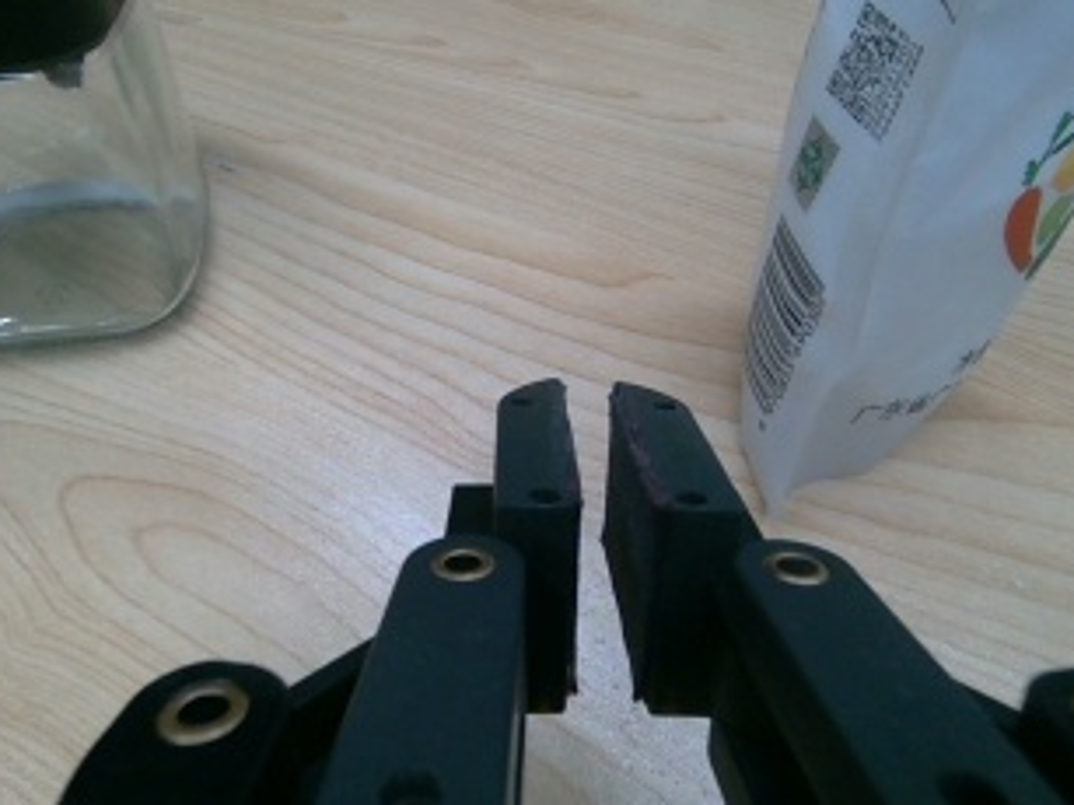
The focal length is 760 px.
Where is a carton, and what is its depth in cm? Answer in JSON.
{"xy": [918, 246], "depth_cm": 11.5}
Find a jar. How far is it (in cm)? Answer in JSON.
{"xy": [8, 211], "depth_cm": 15.4}
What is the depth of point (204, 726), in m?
0.056
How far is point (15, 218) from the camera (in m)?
0.155
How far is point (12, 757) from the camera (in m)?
0.118
